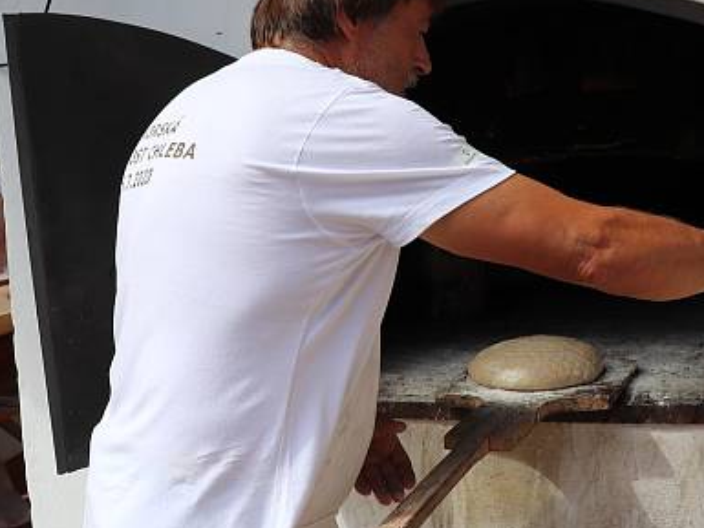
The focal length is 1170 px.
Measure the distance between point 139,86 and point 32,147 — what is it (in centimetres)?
27

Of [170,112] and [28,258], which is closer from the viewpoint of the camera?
[170,112]

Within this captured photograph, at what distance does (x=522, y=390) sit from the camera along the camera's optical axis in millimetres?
2254

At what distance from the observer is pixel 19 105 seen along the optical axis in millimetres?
2559

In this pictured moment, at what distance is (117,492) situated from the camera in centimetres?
175

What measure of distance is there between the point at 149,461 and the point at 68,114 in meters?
1.10

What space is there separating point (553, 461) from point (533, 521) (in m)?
0.13

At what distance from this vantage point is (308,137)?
1.55 metres

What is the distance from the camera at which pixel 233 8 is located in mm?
2539

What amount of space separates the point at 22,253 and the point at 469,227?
5.33ft

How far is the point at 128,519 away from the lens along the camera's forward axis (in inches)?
67.6

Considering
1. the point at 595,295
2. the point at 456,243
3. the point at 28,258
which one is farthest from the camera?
the point at 595,295

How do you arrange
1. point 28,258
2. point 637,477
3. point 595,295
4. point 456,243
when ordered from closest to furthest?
point 456,243 → point 637,477 → point 28,258 → point 595,295

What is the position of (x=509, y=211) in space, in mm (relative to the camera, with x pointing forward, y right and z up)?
(1546, 209, 71)

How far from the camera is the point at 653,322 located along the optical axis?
295 centimetres

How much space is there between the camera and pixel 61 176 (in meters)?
2.58

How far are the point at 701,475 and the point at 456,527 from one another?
20.1 inches

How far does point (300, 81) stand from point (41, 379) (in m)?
1.57

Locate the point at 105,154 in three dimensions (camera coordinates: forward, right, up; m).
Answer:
(2.56, -0.54, 0.24)

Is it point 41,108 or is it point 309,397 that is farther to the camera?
point 41,108

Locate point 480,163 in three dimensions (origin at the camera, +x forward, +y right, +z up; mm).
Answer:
(1550, 171, 134)

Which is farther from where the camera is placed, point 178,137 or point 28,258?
point 28,258

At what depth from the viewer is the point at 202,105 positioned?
5.51 feet
